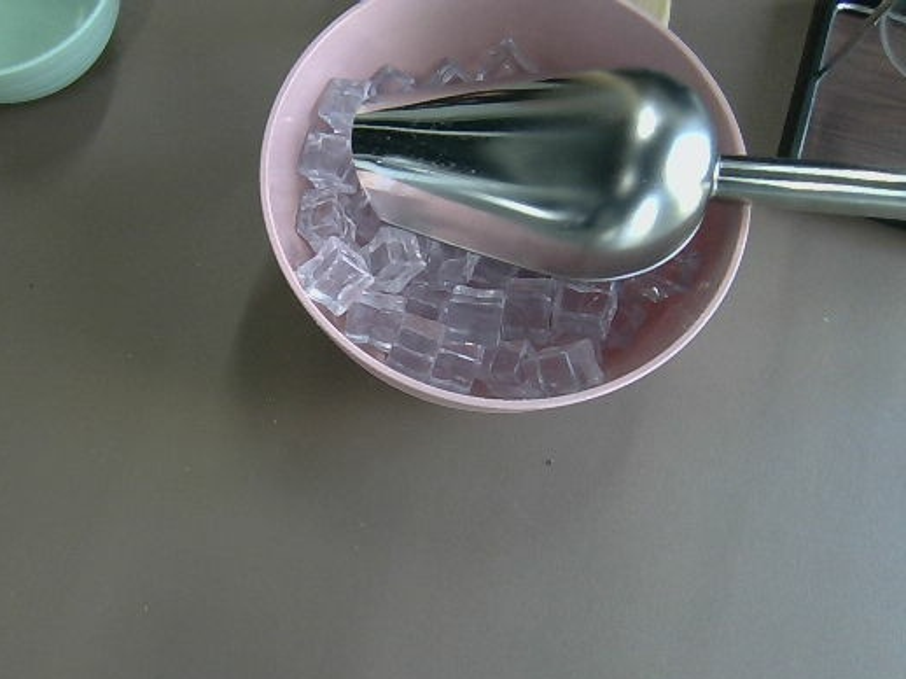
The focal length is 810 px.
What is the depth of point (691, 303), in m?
0.33
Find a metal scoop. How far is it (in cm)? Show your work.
Position in the image: (585, 175)
Edge pixels: (616, 72), (643, 270)
Span in the image = √((643 - 616)² + (270 - 72)²) = 200 px
Real span ≈ 7.7 cm
Distance from the camera = focal length · real span / span in the image = 810 · 7.7 / 200 = 31.2 cm
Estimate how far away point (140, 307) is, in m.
0.42
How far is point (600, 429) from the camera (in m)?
0.40
